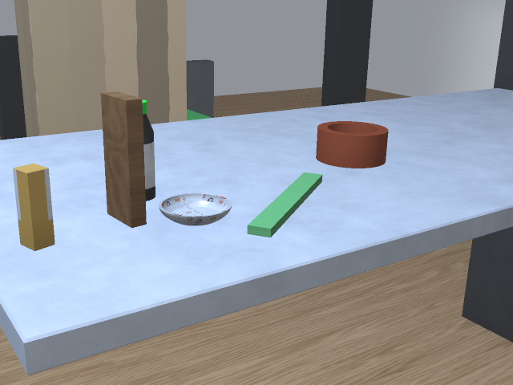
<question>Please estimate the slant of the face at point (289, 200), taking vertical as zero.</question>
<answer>90 degrees.</answer>
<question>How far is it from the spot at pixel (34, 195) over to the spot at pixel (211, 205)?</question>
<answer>20.4cm.</answer>
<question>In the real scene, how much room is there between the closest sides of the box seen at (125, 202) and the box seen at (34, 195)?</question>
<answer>8.1cm.</answer>
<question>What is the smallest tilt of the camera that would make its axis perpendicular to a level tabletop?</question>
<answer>72 degrees.</answer>
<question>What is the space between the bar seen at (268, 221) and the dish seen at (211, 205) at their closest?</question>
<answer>3.0cm.</answer>
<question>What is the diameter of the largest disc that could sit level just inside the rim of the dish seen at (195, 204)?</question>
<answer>7.4cm.</answer>
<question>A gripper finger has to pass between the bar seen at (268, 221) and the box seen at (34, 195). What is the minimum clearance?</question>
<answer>19.1cm.</answer>
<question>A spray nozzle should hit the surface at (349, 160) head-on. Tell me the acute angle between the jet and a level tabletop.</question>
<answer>0 degrees.</answer>
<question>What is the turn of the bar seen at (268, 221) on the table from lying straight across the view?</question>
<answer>70 degrees.</answer>
